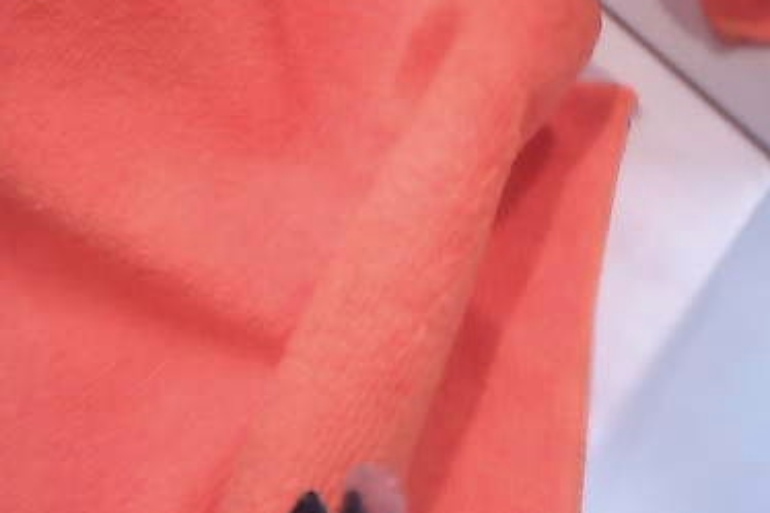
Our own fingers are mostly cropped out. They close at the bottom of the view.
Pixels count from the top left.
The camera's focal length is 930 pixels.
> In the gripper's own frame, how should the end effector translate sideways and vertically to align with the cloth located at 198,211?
Move 5.4 centimeters left and 6.4 centimeters down.
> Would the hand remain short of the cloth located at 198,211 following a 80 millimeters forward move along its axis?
Yes.
